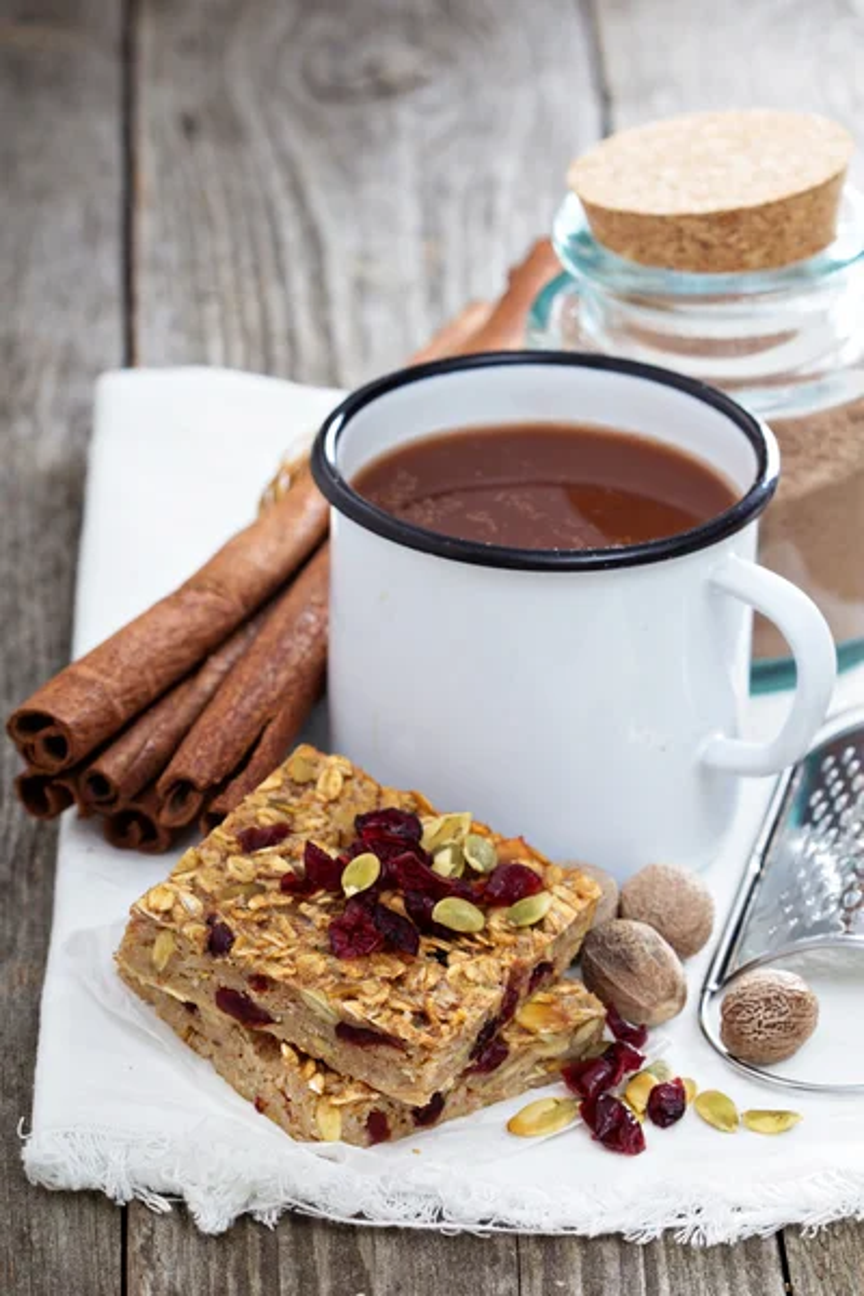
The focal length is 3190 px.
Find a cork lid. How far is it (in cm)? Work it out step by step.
Pixel: (716, 189)
Opposite edges: (582, 199), (843, 180)
Apparent size = √((843 - 582)² + (199 - 180)²) = 262 px
Physical size ≈ 5.4 cm
Depth = focal length · physical size / apparent size = 3190 · 5.4 / 262 = 65.7 cm
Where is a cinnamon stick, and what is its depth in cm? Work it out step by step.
Pixel: (255, 696)
Opposite edges: (167, 826), (329, 558)
Apparent size = √((329 - 167)² + (826 - 558)²) = 313 px
Physical size ≈ 6.4 cm
Depth = focal length · physical size / apparent size = 3190 · 6.4 / 313 = 65.2 cm
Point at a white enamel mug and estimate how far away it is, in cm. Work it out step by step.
Pixel: (560, 629)
Opposite edges: (361, 392), (729, 824)
Apparent size = √((729 - 361)² + (824 - 392)²) = 567 px
Physical size ≈ 10.9 cm
Depth = focal length · physical size / apparent size = 3190 · 10.9 / 567 = 61.3 cm
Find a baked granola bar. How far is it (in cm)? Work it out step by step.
Pixel: (355, 1100)
Opposite edges: (182, 1040), (601, 1035)
Apparent size = √((601 - 182)² + (1040 - 1035)²) = 419 px
Physical size ≈ 7.5 cm
Depth = focal length · physical size / apparent size = 3190 · 7.5 / 419 = 57.1 cm
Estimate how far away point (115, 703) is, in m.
0.648
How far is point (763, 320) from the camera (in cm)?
66.4
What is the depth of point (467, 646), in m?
0.602
